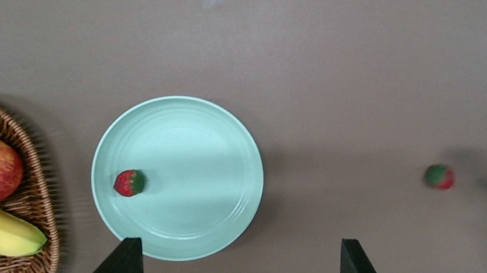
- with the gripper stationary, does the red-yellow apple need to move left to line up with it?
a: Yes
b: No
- b
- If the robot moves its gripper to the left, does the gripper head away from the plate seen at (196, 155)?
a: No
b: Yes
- a
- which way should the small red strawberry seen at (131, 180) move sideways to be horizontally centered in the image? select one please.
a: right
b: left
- a
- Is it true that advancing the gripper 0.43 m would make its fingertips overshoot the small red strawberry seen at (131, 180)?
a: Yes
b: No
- a
